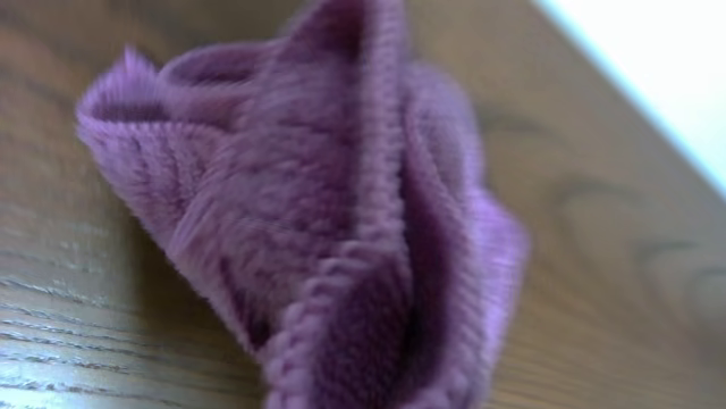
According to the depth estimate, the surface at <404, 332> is seven centimetres from the camera.
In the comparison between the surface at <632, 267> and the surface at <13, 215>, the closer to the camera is the surface at <13, 215>.
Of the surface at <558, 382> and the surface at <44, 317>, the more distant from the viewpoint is the surface at <558, 382>.
